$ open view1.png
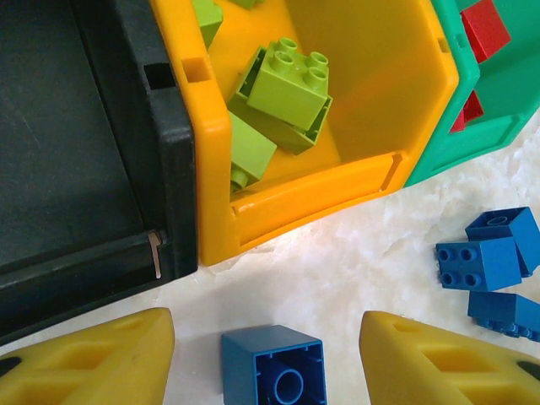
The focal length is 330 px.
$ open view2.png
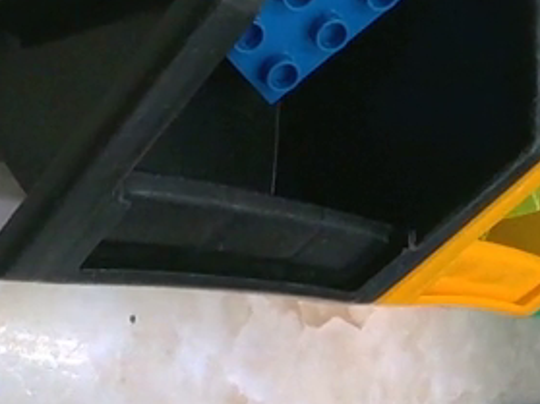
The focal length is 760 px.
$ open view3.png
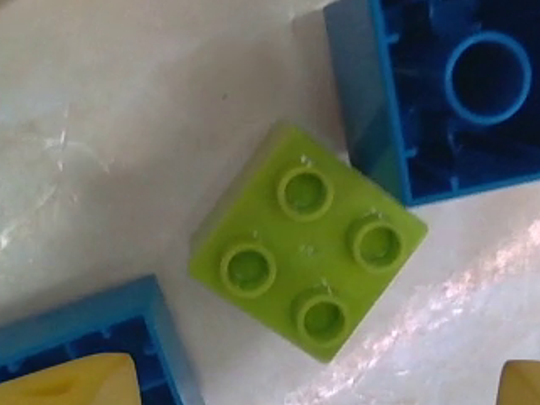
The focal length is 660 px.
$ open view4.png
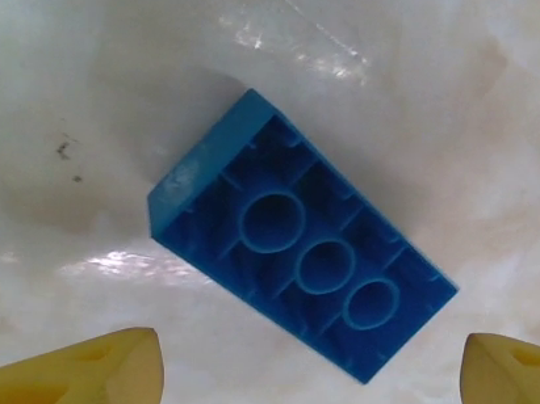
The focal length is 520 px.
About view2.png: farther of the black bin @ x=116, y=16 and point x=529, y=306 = point x=529, y=306
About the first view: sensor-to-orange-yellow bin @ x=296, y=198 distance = 5.5 inches
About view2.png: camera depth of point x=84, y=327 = 6.9 inches
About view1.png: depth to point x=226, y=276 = 6.6 inches
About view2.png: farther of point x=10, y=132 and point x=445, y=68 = point x=445, y=68
